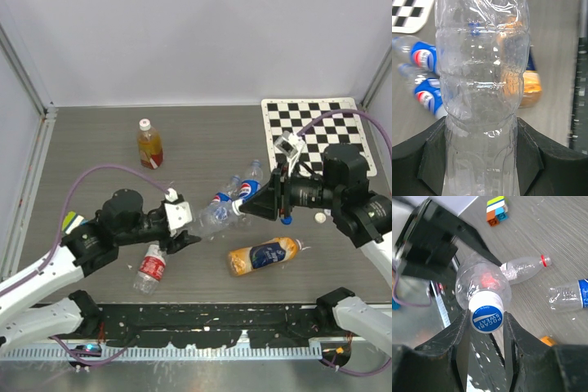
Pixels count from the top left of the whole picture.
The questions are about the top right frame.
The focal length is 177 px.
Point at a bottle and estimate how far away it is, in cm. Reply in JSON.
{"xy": [481, 81], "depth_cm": 10.4}
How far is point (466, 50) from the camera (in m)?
0.102
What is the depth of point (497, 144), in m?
0.114
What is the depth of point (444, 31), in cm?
10.6
